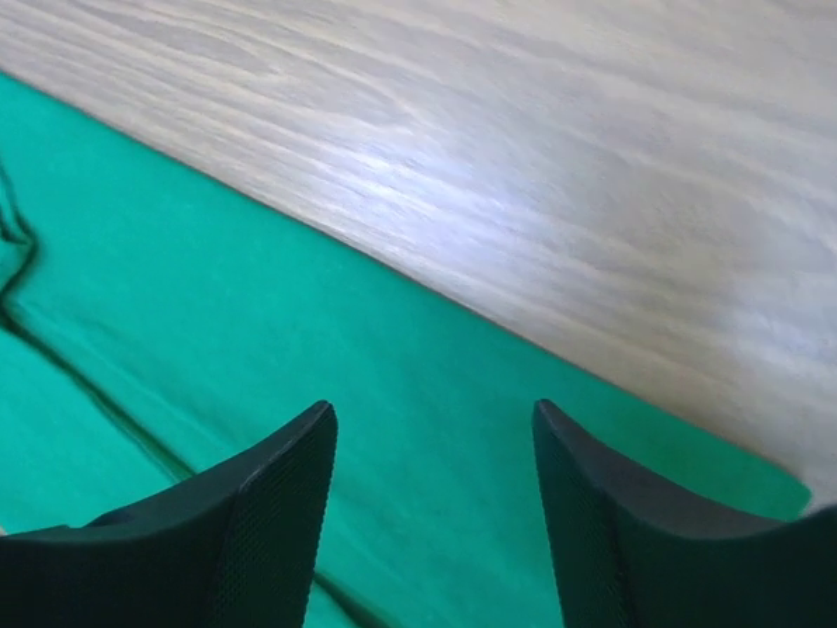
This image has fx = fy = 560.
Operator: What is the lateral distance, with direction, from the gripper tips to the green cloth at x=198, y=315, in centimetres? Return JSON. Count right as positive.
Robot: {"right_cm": -11.1}
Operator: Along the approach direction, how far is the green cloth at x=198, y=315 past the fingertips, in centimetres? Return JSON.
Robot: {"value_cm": 9.2}
